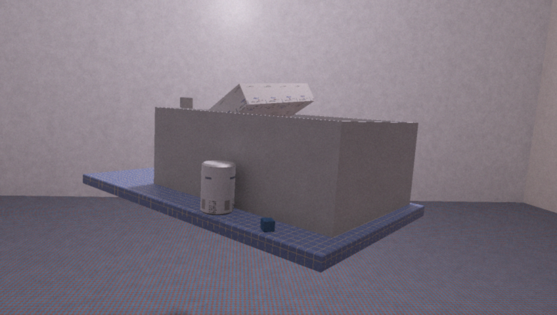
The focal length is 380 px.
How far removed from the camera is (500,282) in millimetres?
2100

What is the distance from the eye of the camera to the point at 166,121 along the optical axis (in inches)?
40.41

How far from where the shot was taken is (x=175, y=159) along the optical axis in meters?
1.011

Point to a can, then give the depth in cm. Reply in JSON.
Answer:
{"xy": [217, 188], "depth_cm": 79.8}

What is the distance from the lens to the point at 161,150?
3.442ft

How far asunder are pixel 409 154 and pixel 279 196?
1.287ft

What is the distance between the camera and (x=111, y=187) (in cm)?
105.2

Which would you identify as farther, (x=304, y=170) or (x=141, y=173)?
(x=141, y=173)

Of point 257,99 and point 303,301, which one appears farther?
point 303,301

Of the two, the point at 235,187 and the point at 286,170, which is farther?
the point at 235,187

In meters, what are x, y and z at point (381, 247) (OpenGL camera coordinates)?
(0.694, -0.609, -2.536)

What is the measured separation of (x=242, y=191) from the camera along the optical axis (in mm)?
857

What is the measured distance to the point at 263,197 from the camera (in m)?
0.816

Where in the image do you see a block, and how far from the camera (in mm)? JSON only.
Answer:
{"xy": [267, 224], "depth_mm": 717}

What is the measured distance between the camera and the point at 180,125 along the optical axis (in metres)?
0.986

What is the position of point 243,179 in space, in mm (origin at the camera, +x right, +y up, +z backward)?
(-80, -50, -852)

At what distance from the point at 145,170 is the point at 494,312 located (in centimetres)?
169.7

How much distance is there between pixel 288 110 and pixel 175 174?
36.3 cm

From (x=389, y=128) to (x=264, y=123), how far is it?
0.287 metres
